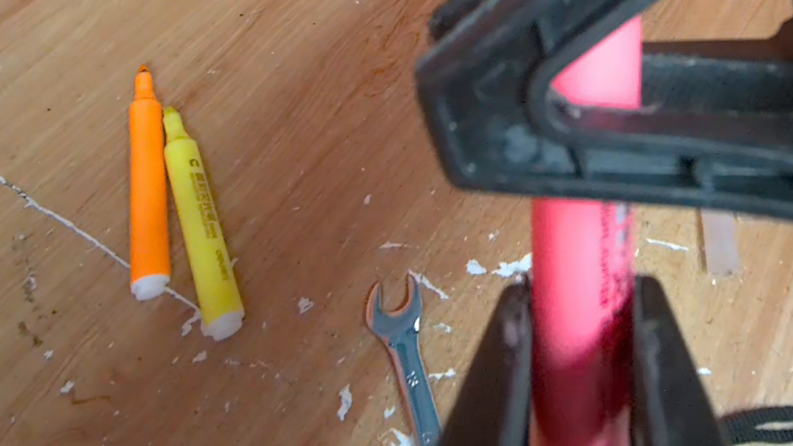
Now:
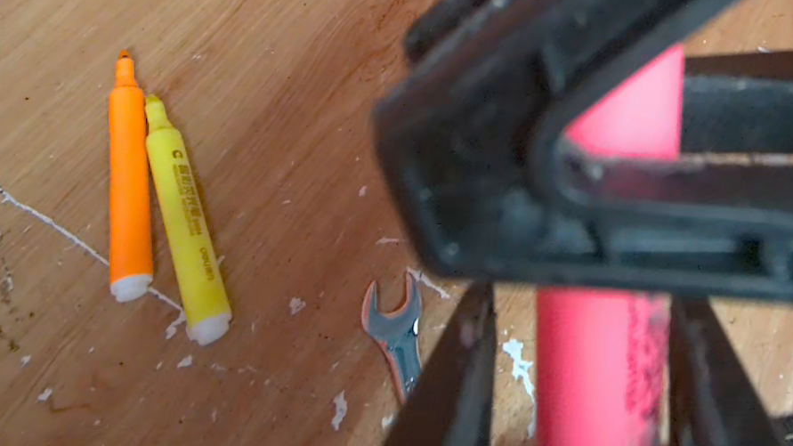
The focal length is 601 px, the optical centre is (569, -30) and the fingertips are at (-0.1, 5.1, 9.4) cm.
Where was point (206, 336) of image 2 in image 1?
[221, 332]
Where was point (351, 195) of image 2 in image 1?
[356, 203]
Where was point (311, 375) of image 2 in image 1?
[318, 369]
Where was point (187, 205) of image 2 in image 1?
[203, 210]
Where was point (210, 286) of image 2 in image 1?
[224, 285]
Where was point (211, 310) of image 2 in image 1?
[225, 308]
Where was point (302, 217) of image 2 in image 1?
[310, 223]
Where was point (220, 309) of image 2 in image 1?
[233, 307]
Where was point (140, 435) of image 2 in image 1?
[157, 425]
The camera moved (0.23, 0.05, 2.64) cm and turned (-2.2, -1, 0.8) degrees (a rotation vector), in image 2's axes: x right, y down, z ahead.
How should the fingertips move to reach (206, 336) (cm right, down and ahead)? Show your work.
Match in image 1: (221, 332)
Lens distortion: small
Corrected for the turn = (221, 332) rotated by (2.2, 1, -0.8) degrees = (247, 303)
Disparity in x = 247 − 206 = 41 px
Pixels from centre = 247 − 569 = -322 px
Depth = (focal length × move right − pixels from centre × move ahead) / disparity = (601 × 0.23 − (-322) × 2.64) / 41 = (138.23 − (-850.08)) / 41 = 988.31 / 41 = 24.1 cm
Right of the camera ≈ -14.6 cm
Down from the camera ≈ 13.8 cm
Offset = (right, down, depth) − fingertips = (-14.6, 13.8, 24.1) − (-0.1, 5.1, 9.4) = (-14.5, 8.7, 14.7) cm
Between the fingers? no
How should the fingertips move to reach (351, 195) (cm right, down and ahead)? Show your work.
Match in image 1: (356, 203)
Lens distortion: small
Corrected for the turn = (356, 203) rotated by (2.2, 1, -0.8) degrees = (374, 178)
Disparity in x = 374 − 351 = 23 px
Pixels from centre = 374 − 569 = -195 px
Depth = (focal length × move right − pixels from centre × move ahead) / disparity = (601 × 0.23 − (-195) × 2.64) / 23 = (138.23 − (-514.8)) / 23 = 653.03 / 23 = 28.4 cm
Right of the camera ≈ -10.4 cm
Down from the camera ≈ 10.0 cm
Offset = (right, down, depth) − fingertips = (-10.4, 10.0, 28.4) − (-0.1, 5.1, 9.4) = (-10.3, 4.9, 19.0) cm
Between the fingers? no
